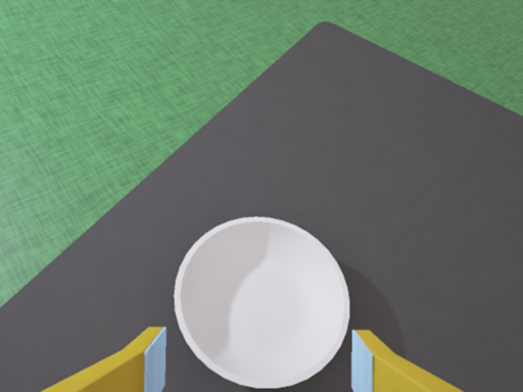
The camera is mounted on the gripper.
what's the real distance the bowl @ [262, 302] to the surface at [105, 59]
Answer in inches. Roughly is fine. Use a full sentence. The real-world distance between the bowl @ [262, 302] and the surface at [105, 59] is approximately 10 inches.
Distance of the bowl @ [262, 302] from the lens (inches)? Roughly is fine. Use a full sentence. The bowl @ [262, 302] is at a depth of 9 inches.
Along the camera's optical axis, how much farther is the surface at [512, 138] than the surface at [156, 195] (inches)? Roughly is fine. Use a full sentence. How much farther the surface at [512, 138] is than the surface at [156, 195] from the camera: 4 inches.
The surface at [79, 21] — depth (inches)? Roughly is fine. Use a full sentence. From the lens, the surface at [79, 21] is about 14 inches away.
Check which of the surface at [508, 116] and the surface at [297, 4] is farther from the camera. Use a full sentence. Measured from the camera, the farther of the surface at [508, 116] and the surface at [297, 4] is the surface at [297, 4].
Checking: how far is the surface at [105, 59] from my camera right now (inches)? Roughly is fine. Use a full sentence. The range from the camera to the surface at [105, 59] is 13 inches.
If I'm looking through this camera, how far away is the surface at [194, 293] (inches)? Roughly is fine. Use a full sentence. Seen from the camera, the surface at [194, 293] lies at a depth of 9 inches.
